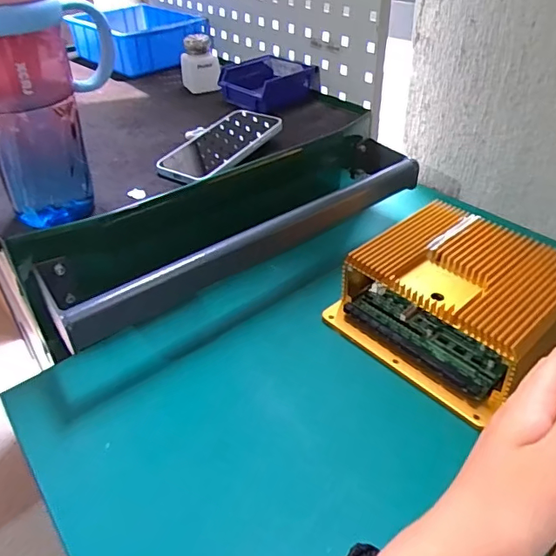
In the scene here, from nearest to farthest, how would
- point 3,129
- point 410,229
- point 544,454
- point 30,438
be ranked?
point 544,454 → point 3,129 → point 30,438 → point 410,229

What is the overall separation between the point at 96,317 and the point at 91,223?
9.2cm

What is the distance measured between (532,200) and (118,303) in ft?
1.663

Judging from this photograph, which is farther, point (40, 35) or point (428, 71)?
point (428, 71)

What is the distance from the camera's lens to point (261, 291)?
1.822 ft

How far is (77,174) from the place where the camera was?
446mm

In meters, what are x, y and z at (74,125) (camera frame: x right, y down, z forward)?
(-0.177, -0.133, 0.423)

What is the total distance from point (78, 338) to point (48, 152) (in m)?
0.159

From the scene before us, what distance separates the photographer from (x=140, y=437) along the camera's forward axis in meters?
0.439

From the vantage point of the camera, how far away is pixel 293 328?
1.695 ft

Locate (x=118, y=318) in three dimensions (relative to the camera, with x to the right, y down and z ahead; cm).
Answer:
(-14.3, 3.5, 45.1)

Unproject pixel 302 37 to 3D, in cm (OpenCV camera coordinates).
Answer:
(3.5, -34.4, 68.2)

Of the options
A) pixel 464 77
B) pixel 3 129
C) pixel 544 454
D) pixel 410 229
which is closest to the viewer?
pixel 544 454

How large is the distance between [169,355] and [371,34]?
44.8cm

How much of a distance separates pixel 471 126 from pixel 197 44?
411 millimetres

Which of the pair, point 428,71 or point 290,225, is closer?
point 290,225

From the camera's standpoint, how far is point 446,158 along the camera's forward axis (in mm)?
690

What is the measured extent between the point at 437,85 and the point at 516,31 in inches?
4.84

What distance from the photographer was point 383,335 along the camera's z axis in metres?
0.484

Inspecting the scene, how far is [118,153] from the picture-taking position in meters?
0.573

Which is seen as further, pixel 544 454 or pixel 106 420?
pixel 106 420

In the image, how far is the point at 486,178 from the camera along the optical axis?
0.653 m

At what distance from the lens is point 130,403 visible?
0.456 meters
